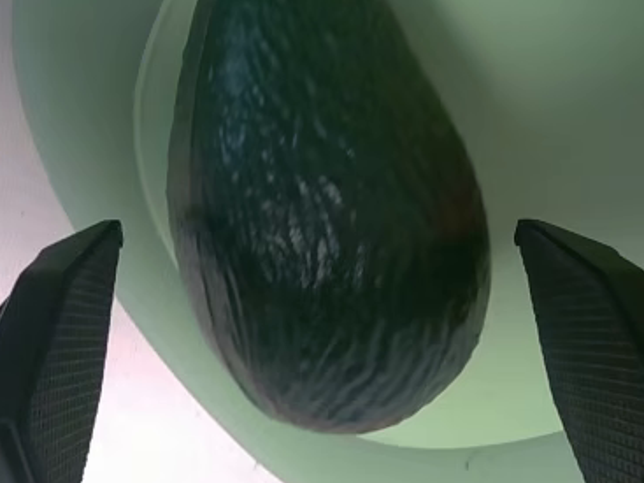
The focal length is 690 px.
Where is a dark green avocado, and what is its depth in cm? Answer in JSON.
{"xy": [306, 134], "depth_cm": 11.4}
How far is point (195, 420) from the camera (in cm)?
18.4
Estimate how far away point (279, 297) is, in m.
0.12
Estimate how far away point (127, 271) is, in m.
0.17
